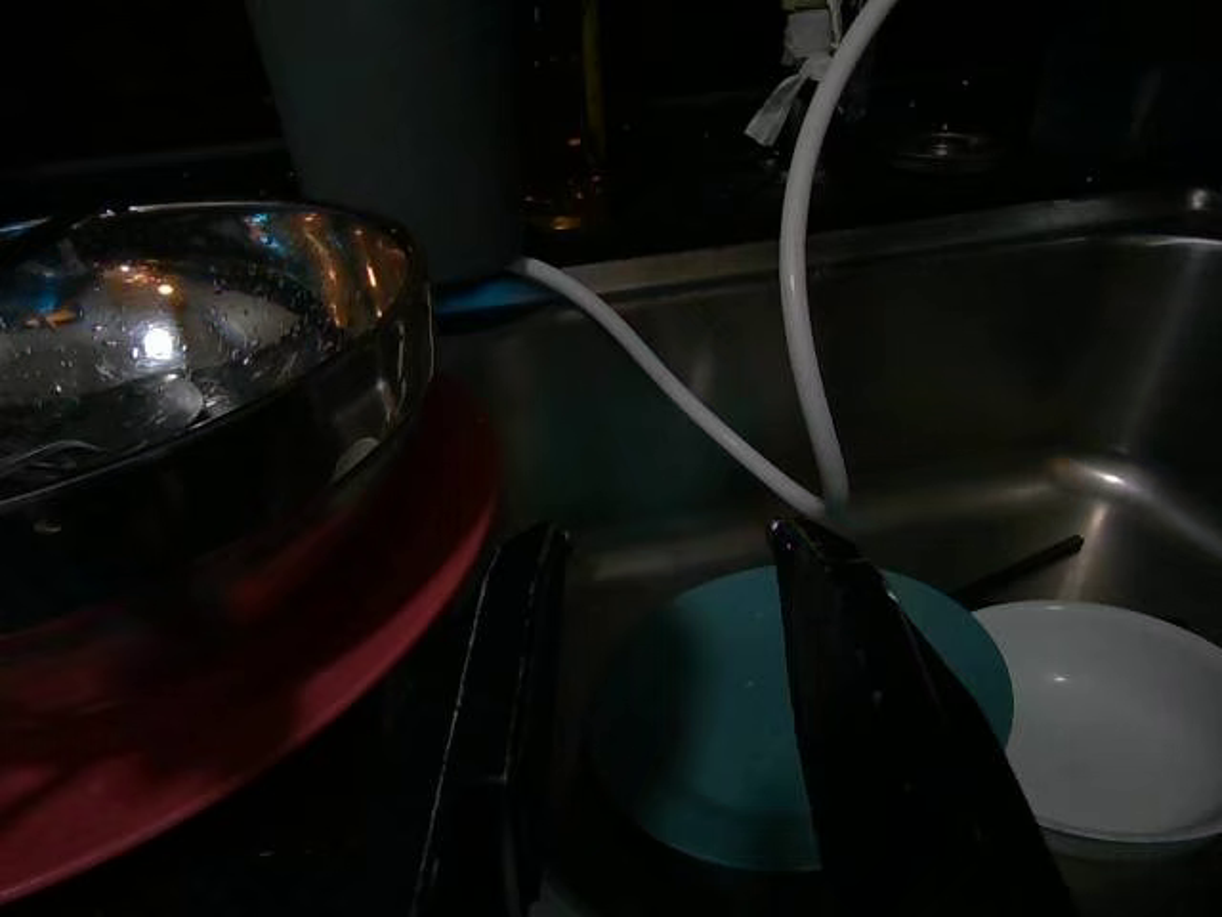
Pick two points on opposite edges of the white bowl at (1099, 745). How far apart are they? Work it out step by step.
True span ≈ 12.3 cm
Edge pixels: (1099, 606), (1099, 854)
Span in the image = 854 − 606 = 248 px
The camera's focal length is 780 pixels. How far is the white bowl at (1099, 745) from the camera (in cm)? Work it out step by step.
Depth = focal length × true span ÷ span in the image = 780 × 12.3 ÷ 248 = 38.7 cm
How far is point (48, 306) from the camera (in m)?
0.206
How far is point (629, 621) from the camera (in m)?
0.458
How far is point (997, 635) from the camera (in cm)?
42.9
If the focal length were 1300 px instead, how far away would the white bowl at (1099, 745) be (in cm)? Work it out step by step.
Depth = focal length × true span ÷ span in the image = 1300 × 12.3 ÷ 248 = 64.5 cm
